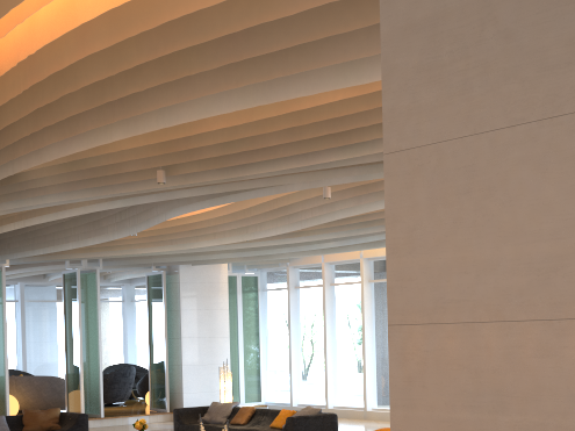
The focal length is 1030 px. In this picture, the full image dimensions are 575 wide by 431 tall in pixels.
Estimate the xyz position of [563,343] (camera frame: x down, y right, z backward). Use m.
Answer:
(0.38, 0.84, -3.06)

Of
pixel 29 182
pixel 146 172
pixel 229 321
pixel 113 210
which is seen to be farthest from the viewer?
pixel 229 321

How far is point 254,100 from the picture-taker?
769 centimetres

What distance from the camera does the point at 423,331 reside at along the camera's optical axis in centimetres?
359

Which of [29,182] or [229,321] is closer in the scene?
[29,182]

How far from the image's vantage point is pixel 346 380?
22.9 m

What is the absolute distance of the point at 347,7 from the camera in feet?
21.0

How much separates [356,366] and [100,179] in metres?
11.7

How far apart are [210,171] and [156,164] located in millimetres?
595

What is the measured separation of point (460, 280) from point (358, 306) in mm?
19358

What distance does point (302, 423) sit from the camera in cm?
1606

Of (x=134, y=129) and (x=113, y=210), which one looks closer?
(x=134, y=129)

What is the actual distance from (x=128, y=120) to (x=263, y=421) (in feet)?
32.6

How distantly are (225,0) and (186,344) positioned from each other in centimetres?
1744

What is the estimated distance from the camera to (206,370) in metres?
23.8

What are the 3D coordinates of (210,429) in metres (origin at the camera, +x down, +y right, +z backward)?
(3.69, -1.34, -17.92)

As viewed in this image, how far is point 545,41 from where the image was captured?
3212mm

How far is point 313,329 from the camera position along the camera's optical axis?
78.9ft

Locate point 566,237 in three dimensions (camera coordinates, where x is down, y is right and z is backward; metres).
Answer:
(0.06, 0.85, -3.09)

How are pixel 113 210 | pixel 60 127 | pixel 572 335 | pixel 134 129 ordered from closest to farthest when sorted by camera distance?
pixel 572 335 → pixel 134 129 → pixel 60 127 → pixel 113 210

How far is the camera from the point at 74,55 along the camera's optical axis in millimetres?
7846

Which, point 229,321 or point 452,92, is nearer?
point 452,92

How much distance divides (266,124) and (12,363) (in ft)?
69.6
